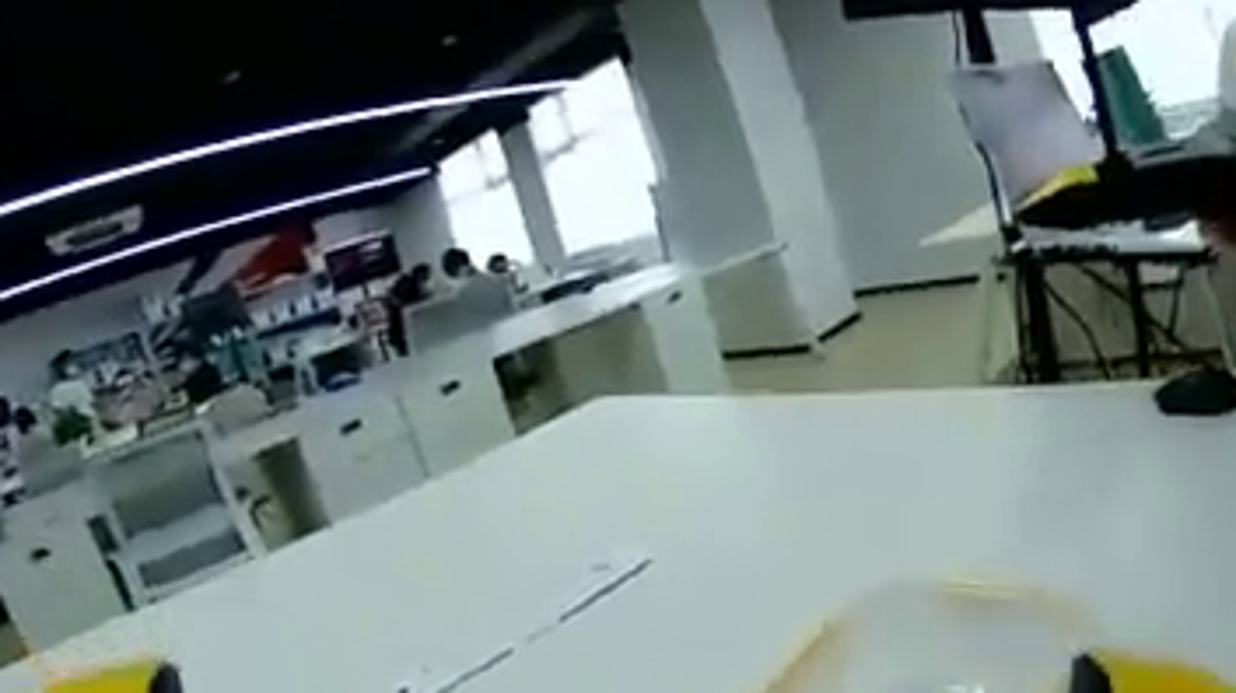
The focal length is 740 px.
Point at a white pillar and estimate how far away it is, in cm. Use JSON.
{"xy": [740, 176], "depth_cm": 441.6}
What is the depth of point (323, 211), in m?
5.952
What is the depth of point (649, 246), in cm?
582.4
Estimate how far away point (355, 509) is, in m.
2.354
